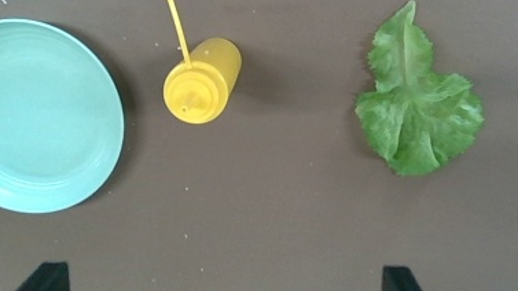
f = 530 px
Which of the leaf and the yellow squeeze bottle is the closer one to the gripper's fingertips?
A) the yellow squeeze bottle
B) the leaf
=> A)
Is the direct distance between the mint-green plate @ (25, 122) and the gripper's fingertips at most 300 mm?
A) Yes
B) No
=> B)
